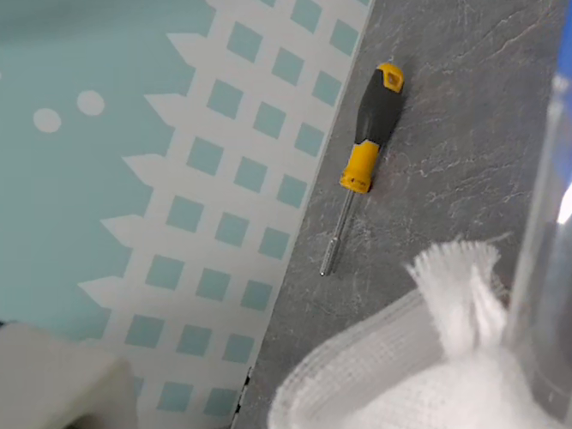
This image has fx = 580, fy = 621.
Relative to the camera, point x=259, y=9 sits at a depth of 67.8 cm.
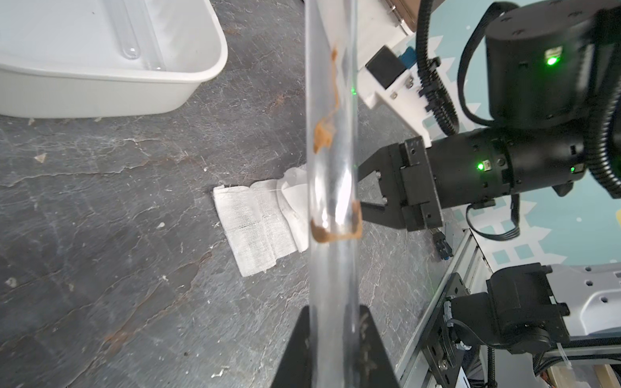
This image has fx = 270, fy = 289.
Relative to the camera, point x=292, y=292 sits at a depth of 25.3 cm.
